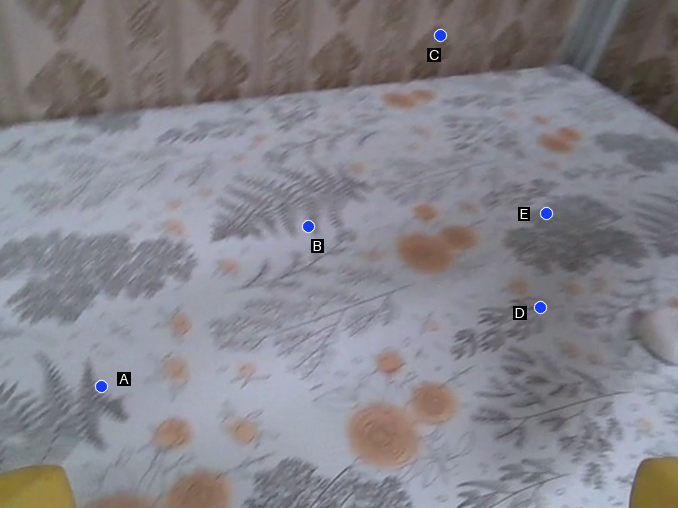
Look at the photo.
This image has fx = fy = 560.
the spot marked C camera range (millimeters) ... 704
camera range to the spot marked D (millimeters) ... 421
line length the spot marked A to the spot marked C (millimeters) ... 584
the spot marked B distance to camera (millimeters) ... 450
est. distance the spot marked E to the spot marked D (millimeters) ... 135
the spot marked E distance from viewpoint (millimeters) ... 523
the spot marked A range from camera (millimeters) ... 311
